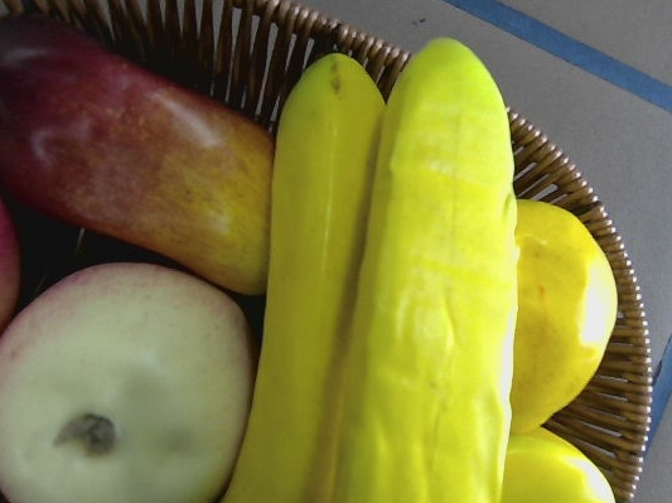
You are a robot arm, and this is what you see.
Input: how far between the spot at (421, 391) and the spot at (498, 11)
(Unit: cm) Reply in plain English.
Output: distance from the spot at (421, 391) to the spot at (498, 11) is roughly 18.3 centimeters
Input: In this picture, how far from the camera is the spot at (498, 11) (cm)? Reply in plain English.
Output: The z-distance from the camera to the spot at (498, 11) is 23.8 centimeters.
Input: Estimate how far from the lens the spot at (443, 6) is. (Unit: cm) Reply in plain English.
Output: The depth at the spot at (443, 6) is 23.6 centimeters.
